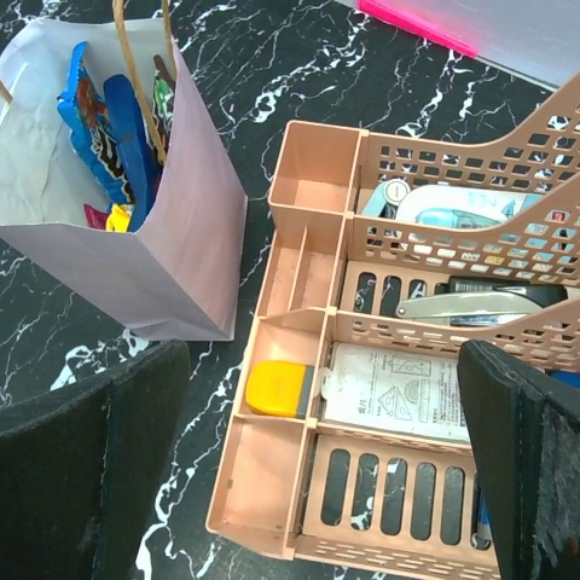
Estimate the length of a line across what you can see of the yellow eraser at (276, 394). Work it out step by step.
Real size ~ 4.1 cm
Edges: (273, 415), (282, 361)
Apparent size = sqrt((282 - 273)**2 + (415 - 361)**2) = 55 px
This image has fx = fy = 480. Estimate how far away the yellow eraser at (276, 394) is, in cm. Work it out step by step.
Distance = focal length * real size / apparent size = 480 * 4.1 / 55 = 35.8 cm
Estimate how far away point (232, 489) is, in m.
0.379
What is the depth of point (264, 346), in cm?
39.6
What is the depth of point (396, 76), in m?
0.534
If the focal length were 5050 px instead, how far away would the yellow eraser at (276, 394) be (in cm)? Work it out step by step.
Distance = focal length * real size / apparent size = 5050 * 4.1 / 55 = 376.5 cm
